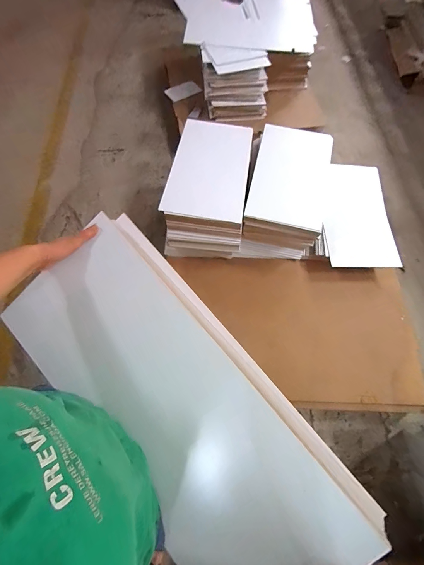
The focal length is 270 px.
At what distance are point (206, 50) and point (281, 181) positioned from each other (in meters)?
0.924

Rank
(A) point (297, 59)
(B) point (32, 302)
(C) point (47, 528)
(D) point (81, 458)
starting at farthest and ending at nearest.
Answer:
1. (A) point (297, 59)
2. (B) point (32, 302)
3. (D) point (81, 458)
4. (C) point (47, 528)

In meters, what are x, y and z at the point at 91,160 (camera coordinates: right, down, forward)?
(-0.823, -0.831, 1.857)

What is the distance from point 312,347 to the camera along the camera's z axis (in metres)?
1.311

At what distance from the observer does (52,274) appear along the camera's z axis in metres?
0.574

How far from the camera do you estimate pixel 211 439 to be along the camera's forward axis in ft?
2.287

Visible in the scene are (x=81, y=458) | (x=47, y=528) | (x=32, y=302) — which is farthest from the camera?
(x=32, y=302)

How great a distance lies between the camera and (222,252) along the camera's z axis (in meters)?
1.309

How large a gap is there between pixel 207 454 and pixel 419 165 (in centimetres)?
230.8

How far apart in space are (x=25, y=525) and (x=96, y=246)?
1.545 feet

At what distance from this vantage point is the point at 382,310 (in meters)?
1.286

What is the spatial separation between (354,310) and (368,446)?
23.24 inches

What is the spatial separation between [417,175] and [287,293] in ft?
4.621

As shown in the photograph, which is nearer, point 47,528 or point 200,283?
point 47,528

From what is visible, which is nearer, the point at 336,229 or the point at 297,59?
the point at 336,229

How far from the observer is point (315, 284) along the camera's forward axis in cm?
136.9

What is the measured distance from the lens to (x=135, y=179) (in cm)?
180.3

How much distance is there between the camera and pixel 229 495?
0.592 m

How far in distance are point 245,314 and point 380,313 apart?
632mm

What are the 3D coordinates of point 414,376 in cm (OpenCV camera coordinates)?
(87.2, 40.4, 117.0)

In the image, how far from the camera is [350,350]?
4.147 feet

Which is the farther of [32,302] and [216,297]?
[216,297]

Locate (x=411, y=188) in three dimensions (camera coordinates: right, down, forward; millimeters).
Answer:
(1361, -644, 1859)
